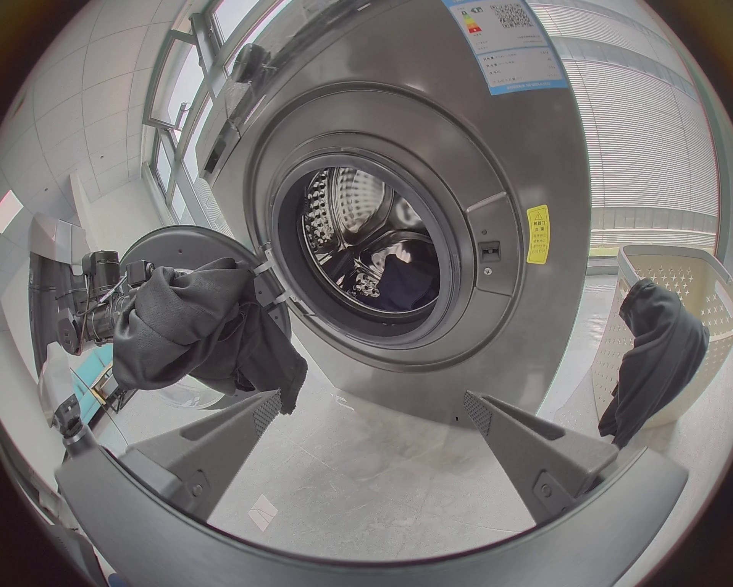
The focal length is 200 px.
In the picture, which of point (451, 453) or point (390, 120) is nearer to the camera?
point (390, 120)

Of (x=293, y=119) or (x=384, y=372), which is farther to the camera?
(x=384, y=372)

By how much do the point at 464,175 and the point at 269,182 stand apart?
10.88 inches

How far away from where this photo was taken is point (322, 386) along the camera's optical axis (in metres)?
0.653

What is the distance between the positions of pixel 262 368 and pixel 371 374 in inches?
10.13

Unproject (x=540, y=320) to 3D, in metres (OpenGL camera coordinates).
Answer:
(0.193, -0.031, -0.176)

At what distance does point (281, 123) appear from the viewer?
0.194 m

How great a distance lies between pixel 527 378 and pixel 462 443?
0.242 metres

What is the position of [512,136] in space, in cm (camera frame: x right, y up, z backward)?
(11.4, 12.1, -10.6)

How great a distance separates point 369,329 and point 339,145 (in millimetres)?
308

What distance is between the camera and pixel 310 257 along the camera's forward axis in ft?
1.370

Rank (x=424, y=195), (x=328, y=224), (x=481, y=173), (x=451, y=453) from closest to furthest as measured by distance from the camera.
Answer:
(x=481, y=173), (x=424, y=195), (x=451, y=453), (x=328, y=224)

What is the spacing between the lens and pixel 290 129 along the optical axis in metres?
0.197

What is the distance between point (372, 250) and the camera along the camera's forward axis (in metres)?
0.609

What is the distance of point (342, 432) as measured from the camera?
478 millimetres

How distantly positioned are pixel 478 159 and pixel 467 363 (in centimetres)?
26.8

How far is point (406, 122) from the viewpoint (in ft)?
0.469

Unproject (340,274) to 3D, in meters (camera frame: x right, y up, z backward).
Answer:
(-0.078, 0.052, -0.581)

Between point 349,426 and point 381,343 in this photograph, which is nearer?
point 381,343

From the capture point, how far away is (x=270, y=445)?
1.651 ft

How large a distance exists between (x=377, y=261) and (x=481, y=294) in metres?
0.435

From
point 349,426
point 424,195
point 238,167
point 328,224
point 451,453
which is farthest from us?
point 328,224

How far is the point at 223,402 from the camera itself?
1.127ft
